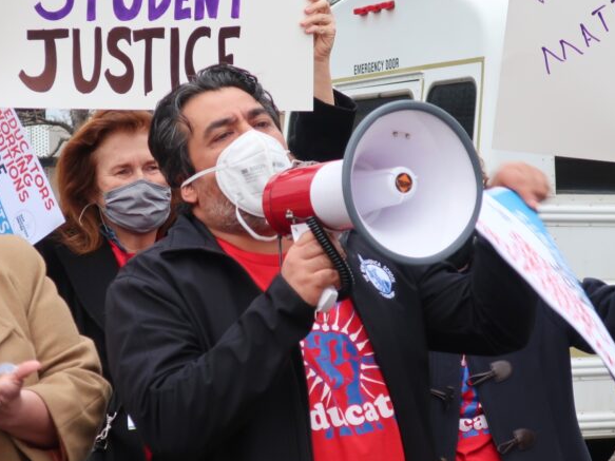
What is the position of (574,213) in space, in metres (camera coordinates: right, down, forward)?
(1.51, -0.10, 8.05)

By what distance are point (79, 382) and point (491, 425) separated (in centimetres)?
109

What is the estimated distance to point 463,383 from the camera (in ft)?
11.8

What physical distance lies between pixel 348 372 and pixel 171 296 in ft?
1.26

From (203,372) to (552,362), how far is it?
1.34 metres

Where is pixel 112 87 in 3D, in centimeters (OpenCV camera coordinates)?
(-59, -44, 422)

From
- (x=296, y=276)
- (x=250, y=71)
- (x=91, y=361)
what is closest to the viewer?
(x=296, y=276)

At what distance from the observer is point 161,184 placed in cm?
423

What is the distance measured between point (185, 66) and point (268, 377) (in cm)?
185

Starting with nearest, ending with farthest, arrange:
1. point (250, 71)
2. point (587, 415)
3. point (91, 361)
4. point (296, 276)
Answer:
1. point (296, 276)
2. point (91, 361)
3. point (250, 71)
4. point (587, 415)

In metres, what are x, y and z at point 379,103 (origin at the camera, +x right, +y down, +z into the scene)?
(0.45, -0.80, 8.83)

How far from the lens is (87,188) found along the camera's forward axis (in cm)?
431

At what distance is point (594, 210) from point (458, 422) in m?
4.82

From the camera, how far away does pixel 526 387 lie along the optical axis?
3593 millimetres

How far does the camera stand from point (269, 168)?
2815mm

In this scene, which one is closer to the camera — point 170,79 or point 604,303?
point 604,303

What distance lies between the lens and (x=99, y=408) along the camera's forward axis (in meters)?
3.05

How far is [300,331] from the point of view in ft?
8.50

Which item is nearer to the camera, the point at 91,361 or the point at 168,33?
the point at 91,361

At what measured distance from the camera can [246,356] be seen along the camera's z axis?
2580mm

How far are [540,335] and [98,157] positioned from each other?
4.92ft

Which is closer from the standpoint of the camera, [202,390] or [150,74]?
[202,390]

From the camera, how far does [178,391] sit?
8.66 feet
